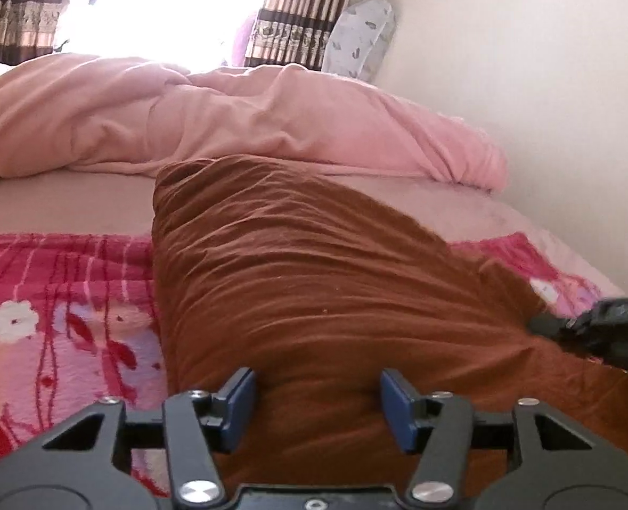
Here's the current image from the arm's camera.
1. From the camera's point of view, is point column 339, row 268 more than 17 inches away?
no
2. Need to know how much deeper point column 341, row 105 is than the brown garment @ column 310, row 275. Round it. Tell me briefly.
Roughly 22 inches farther from the camera.
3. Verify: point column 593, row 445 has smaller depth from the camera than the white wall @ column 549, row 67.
yes
